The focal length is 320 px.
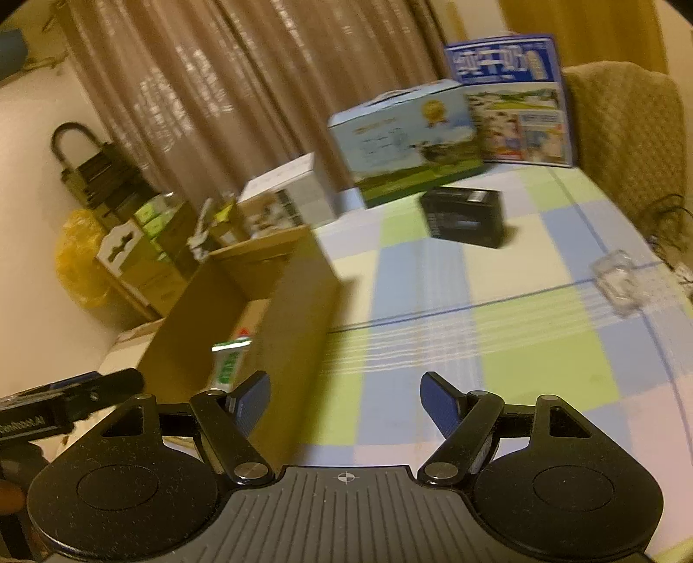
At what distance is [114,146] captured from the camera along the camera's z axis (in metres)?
1.474

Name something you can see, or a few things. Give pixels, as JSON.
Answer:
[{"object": "small clear plastic case", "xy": [619, 285]}]

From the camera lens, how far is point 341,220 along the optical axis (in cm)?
69.0

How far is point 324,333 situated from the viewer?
0.453 metres

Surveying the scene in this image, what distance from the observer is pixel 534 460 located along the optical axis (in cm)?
5.4

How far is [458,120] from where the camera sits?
0.525 m

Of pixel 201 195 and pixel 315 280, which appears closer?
pixel 315 280

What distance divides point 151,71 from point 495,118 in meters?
1.679

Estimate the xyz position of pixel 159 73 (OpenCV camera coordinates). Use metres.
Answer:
(-0.974, -1.169, 1.156)

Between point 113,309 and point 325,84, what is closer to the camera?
point 325,84

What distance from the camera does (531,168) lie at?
550 millimetres

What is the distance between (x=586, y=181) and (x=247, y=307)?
70.1cm

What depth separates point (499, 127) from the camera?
0.542 meters

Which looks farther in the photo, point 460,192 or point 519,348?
point 460,192

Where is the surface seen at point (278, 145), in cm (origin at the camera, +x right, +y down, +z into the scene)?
(-35.0, -77.8, 148.8)

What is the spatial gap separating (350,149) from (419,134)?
0.451ft

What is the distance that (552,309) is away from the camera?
33.8 centimetres

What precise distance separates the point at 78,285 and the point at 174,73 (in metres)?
1.171
